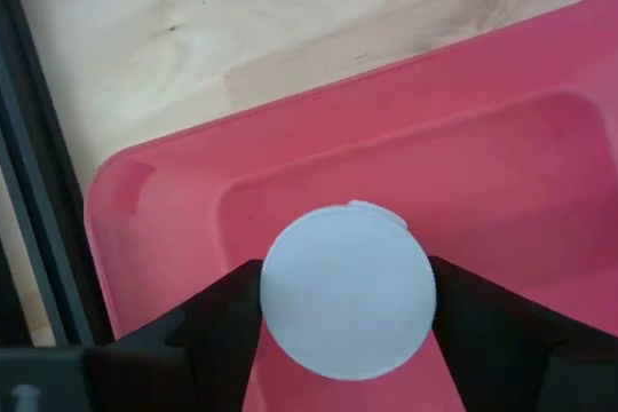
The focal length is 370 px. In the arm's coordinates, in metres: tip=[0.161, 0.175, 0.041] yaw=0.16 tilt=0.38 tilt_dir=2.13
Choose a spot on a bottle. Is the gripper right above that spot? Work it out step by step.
Bottle: pixel (346, 290)
Where the gripper would land: (340, 274)
Gap right in the picture ≈ 0.003 m
Gap up in the picture ≈ -0.001 m
Picture right, in the arm's axes = (cos(yaw), sin(yaw)) = (cos(0.16), sin(0.16)) = (0.987, 0.159)
Picture up, in the arm's axes = (-sin(yaw), cos(yaw)) = (-0.159, 0.987)
Move = gap right * picture right + gap up * picture up = 0.003 * (0.987, 0.159) + (-0.001) * (-0.159, 0.987) = (0.003, -0.001) m
Goal = tip + move = (0.161, 0.175) + (0.003, -0.001) = (0.164, 0.174) m
Distance to move = sqrt(0.003^2 + (-0.001)^2) = 0.003 m
Lined up (within 0.02 m)? 0.003 < 0.02, so yes
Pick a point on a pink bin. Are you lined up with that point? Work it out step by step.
Pink bin: pixel (532, 149)
Where the gripper would land: (340, 274)
Gap right in the picture ≈ 0.075 m
Gap up in the picture ≈ 0.044 m
Picture right, in the arm's axes = (cos(yaw), sin(yaw)) = (cos(0.16), sin(0.16)) = (0.987, 0.159)
Picture up, in the arm's axes = (-sin(yaw), cos(yaw)) = (-0.159, 0.987)
Move = gap right * picture right + gap up * picture up = 0.075 * (0.987, 0.159) + 0.044 * (-0.159, 0.987) = (0.067, 0.055) m
Goal = tip + move = (0.161, 0.175) + (0.067, 0.055) = (0.228, 0.230) m
Distance to move = sqrt(0.067^2 + 0.055^2) = 0.087 m
Lined up (within 0.02 m)? 0.087 >= 0.02, so no
